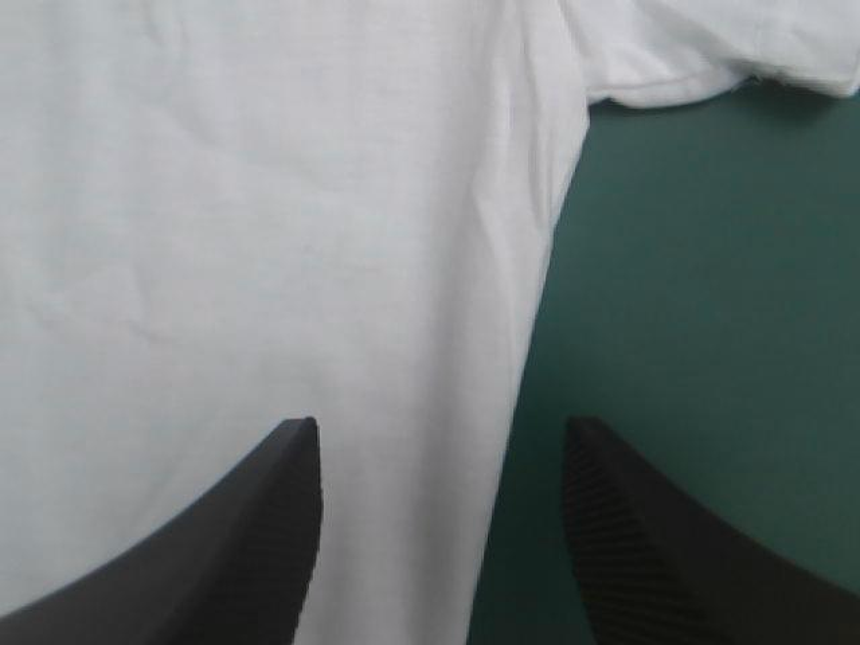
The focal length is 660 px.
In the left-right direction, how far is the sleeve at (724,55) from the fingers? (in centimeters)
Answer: right by 7.6 centimeters
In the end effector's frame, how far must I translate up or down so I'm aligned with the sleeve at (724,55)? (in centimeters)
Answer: up by 6.9 centimeters
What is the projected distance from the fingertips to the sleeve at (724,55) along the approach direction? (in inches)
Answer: 3.3 inches
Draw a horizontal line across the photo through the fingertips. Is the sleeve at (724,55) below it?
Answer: no
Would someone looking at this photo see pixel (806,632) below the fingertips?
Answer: yes
